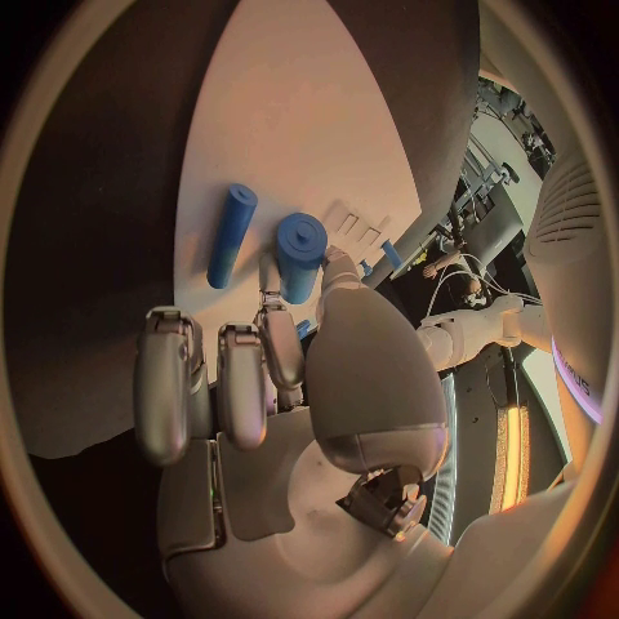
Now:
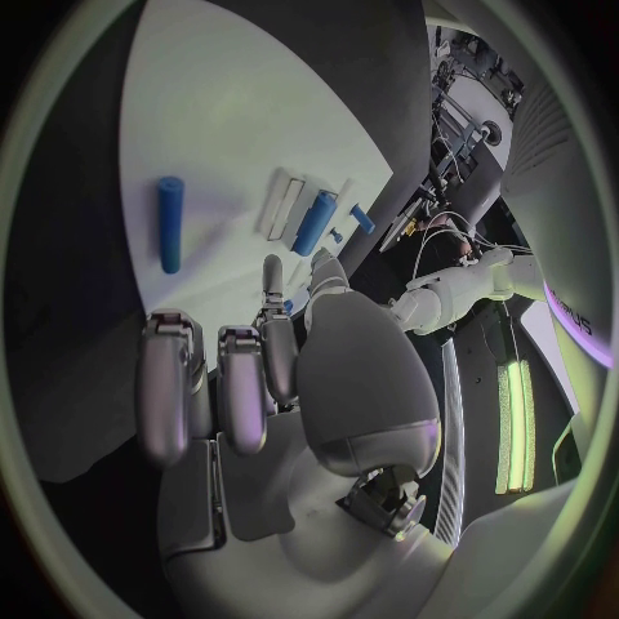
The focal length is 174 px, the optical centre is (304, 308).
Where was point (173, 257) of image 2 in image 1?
[224, 272]
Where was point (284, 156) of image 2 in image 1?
[344, 189]
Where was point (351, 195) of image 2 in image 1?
[386, 231]
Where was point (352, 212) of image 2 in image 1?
[383, 245]
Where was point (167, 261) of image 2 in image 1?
[216, 275]
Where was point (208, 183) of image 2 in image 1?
[272, 201]
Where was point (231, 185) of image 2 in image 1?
[293, 207]
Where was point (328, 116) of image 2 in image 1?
[387, 157]
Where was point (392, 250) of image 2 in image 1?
[402, 279]
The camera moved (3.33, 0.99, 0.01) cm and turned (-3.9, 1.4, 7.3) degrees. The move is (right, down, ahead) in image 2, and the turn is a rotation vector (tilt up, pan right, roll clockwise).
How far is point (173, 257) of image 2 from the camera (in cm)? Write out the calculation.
Match in image 1: (224, 272)
Lens distortion: too large to triangulate
Depth ~ 8.7 cm
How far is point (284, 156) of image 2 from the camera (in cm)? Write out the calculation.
Match in image 1: (344, 189)
Lens distortion: too large to triangulate
Depth ~ 11.5 cm
